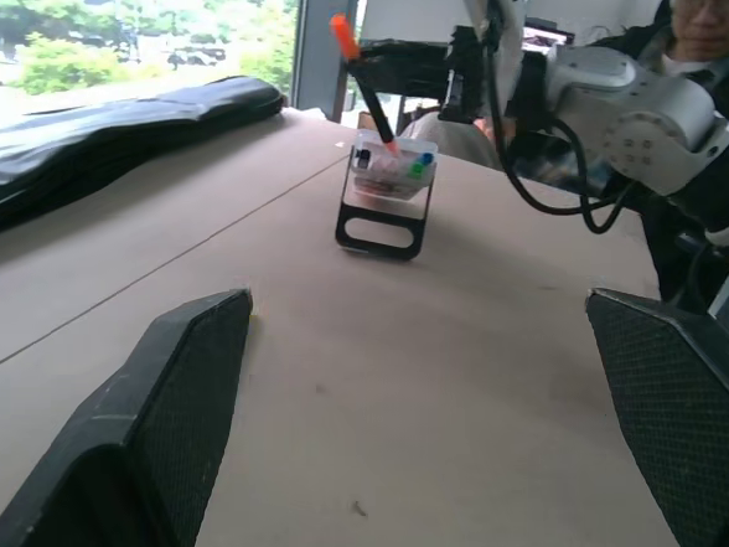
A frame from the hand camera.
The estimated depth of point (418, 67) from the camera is 332mm.
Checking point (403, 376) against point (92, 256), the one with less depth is point (403, 376).
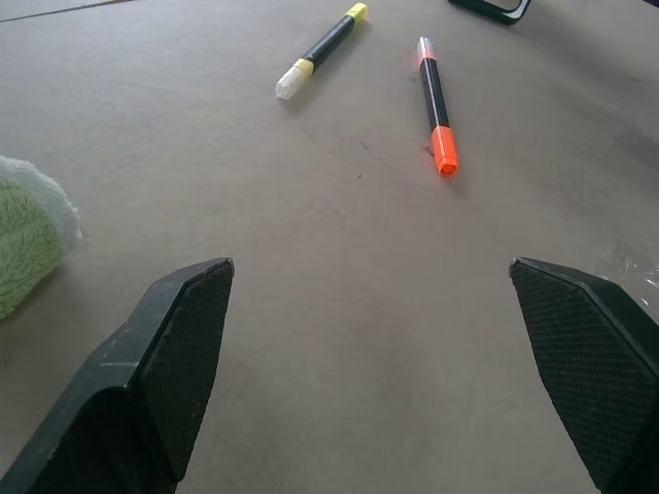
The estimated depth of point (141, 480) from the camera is 61mm.
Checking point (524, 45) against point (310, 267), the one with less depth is point (310, 267).
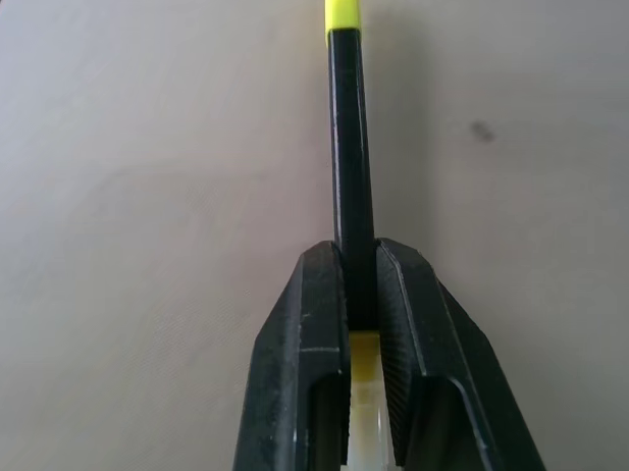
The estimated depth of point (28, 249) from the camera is 108mm.
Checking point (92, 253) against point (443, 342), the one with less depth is point (443, 342).
